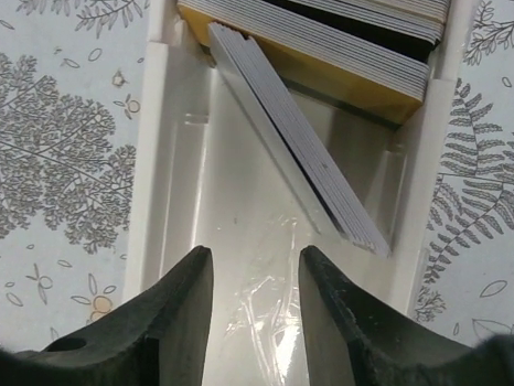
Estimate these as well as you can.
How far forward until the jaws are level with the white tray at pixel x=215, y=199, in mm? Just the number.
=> 58
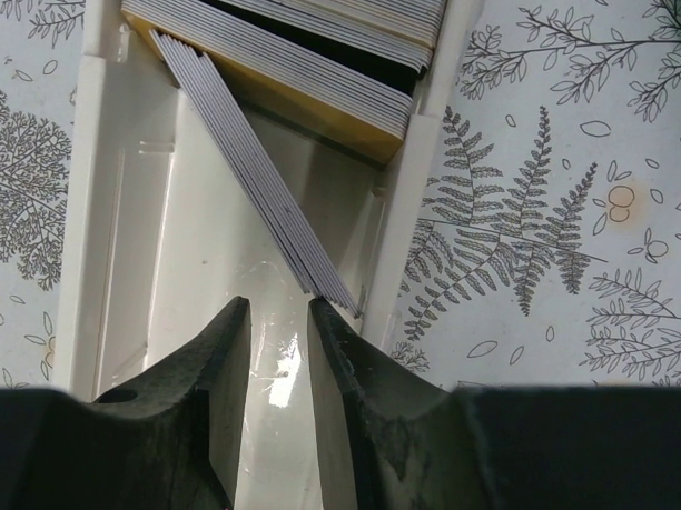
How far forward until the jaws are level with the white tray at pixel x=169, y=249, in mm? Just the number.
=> 44
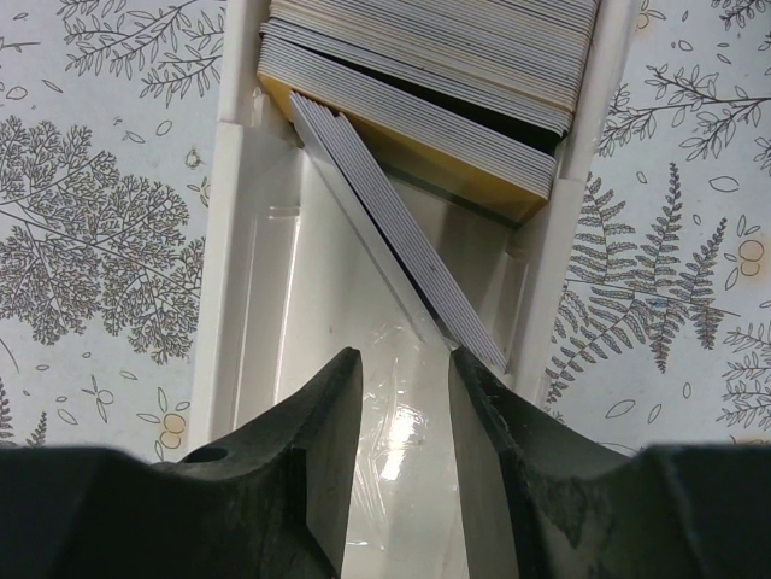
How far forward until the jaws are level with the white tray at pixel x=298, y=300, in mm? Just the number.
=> 47
